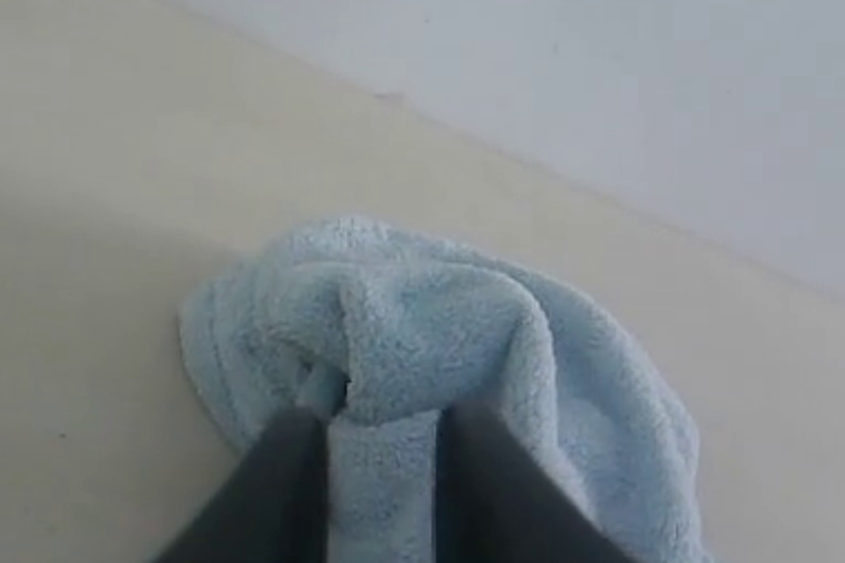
Going 10 cm along the direction the fingers point: short of the towel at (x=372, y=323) still?
Answer: yes
